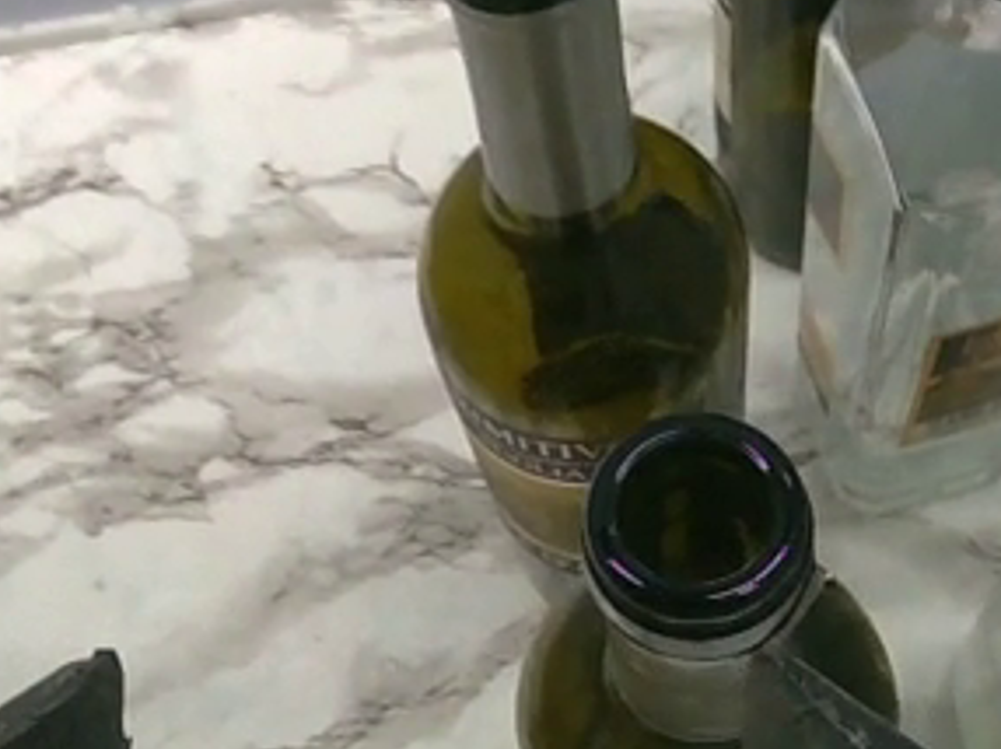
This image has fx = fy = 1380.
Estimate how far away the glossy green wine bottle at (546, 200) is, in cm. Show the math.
Real span ≈ 6.0 cm
Endpoints: (425, 249), (688, 144)
Apparent span = sqrt((688 - 425)^2 + (249 - 144)^2) = 283 px
Depth = focal length * real span / apparent span = 1380 * 6.0 / 283 = 29.3 cm
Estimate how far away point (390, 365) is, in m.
0.513
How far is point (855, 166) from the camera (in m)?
0.315
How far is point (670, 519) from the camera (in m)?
0.170
